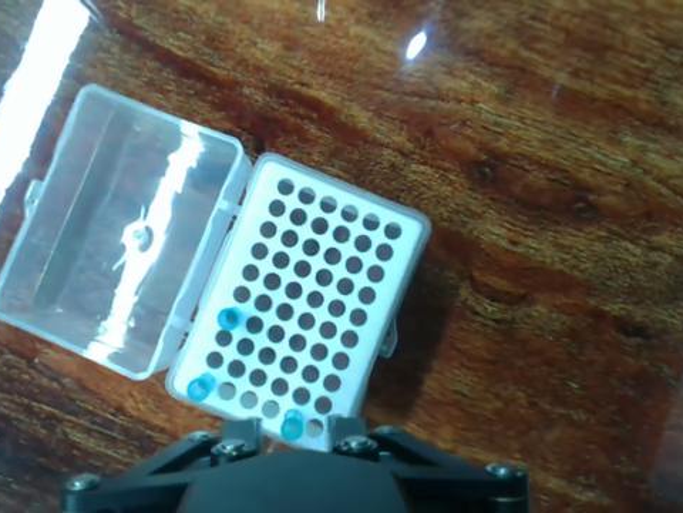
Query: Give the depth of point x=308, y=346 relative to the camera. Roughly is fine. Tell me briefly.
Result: The z-distance from the camera to point x=308, y=346 is 288 mm.
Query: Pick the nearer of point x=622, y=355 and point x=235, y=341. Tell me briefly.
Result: Measured from the camera, the closer of point x=622, y=355 and point x=235, y=341 is point x=235, y=341.
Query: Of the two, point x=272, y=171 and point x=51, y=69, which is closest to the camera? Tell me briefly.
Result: Of point x=272, y=171 and point x=51, y=69, the lower depth value goes to point x=272, y=171.
